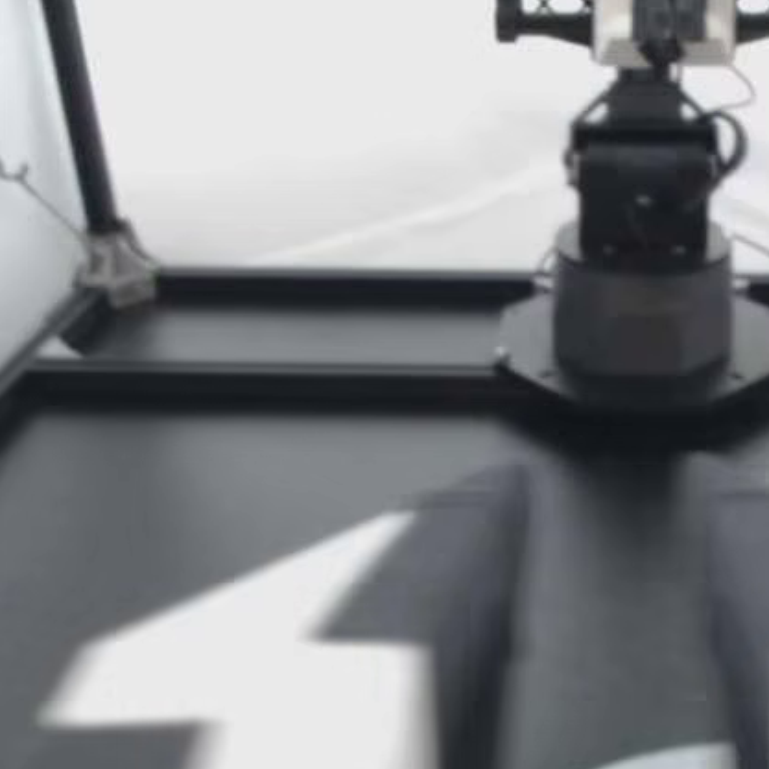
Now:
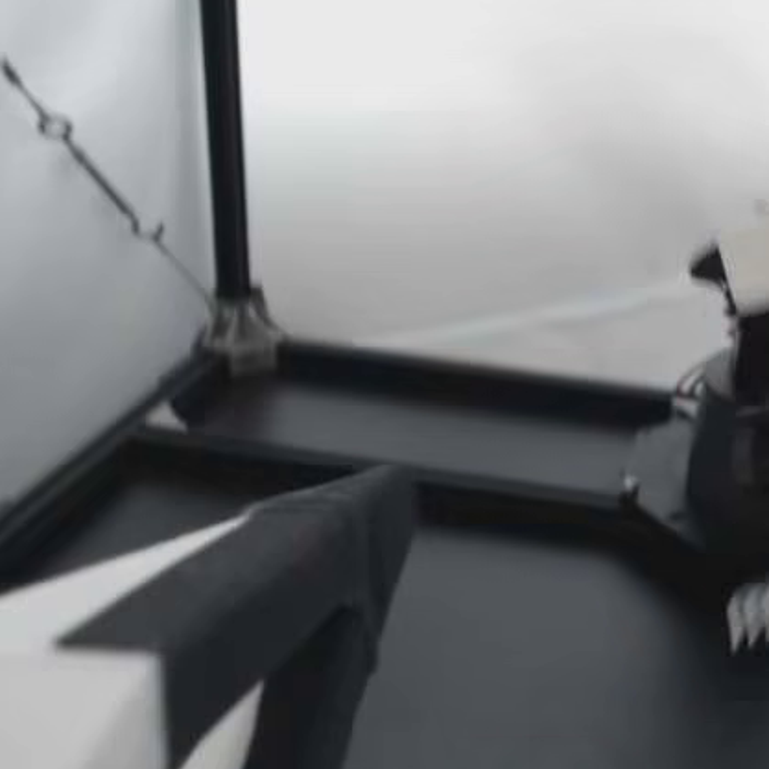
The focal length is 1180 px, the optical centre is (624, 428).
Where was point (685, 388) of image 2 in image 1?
[544, 268]
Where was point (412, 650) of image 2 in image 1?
[323, 513]
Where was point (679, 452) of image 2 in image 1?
[543, 320]
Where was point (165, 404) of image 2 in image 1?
[54, 338]
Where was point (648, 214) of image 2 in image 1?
[491, 113]
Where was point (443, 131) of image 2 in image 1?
[284, 53]
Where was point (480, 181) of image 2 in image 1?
[327, 98]
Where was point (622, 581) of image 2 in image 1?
[506, 435]
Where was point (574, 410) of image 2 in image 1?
[445, 299]
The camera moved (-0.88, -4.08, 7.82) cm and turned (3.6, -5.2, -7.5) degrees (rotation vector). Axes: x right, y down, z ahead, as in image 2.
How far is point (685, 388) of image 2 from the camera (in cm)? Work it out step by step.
Same point in image 1: (544, 268)
Lens distortion: small
Corrected for the turn = (544, 268) rotated by (-3.6, 5.2, 7.5) degrees = (668, 341)
Parallax in y = 341 - 388 = -47 px
Pixels from centre = 341 - 428 = -87 px
Depth = (focal length * move down - pixels from centre * move ahead) / parallax = (1180 * (-4.08) - (-87) * 7.82) / (-47) = (-4814.4 - (-680.34)) / (-47) = -4134.06 / (-47) = 88.0 cm
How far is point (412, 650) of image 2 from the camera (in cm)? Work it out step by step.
Same point in image 1: (323, 513)
Lens distortion: small
Corrected for the turn = (323, 513) rotated by (-3.6, 5.2, 7.5) degrees = (420, 553)
Parallax in y = 553 - 650 = -97 px
Pixels from centre = 553 - 428 = 125 px
Depth = (focal length * move down - pixels from centre * move ahead) / parallax = (1180 * (-4.08) - 125 * 7.82) / (-97) = (-4814.4 - 977.5) / (-97) = -5791.9 / (-97) = 59.7 cm
